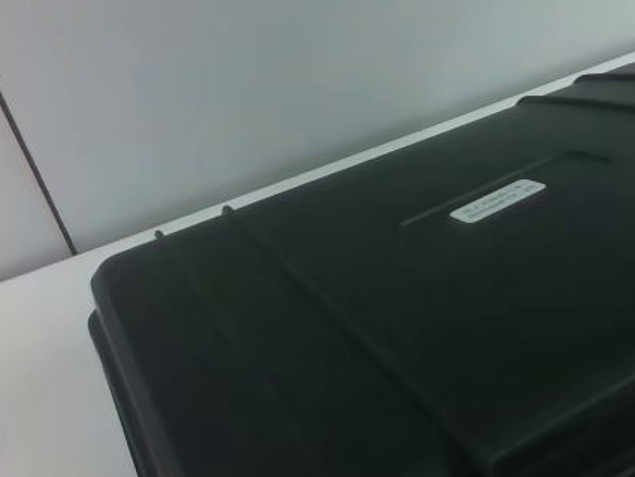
Find the depth of the pale panelled wall near 295,44. If something is missing from the image, reply "none".
=> About 435 millimetres from the camera.
Estimate depth: pixel 76,464.
=> I'd say 364 millimetres.
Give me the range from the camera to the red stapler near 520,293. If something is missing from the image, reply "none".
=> none
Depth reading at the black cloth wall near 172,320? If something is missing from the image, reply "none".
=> none
